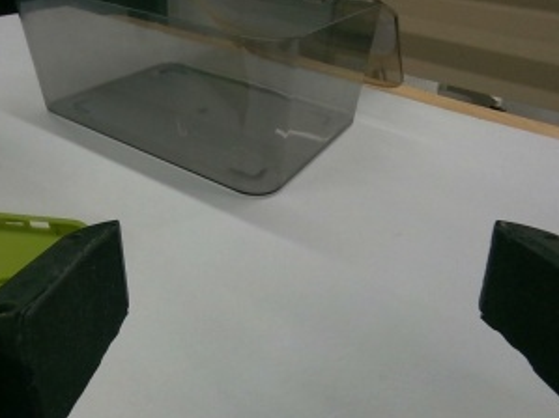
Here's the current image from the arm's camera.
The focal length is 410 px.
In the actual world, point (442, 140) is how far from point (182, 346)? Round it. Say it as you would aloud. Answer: Twenty-eight centimetres.
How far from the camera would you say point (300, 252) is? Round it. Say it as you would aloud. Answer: Twenty-two centimetres.
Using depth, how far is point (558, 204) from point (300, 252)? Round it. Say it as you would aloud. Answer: Nineteen centimetres.
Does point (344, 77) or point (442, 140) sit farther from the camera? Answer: Point (442, 140).
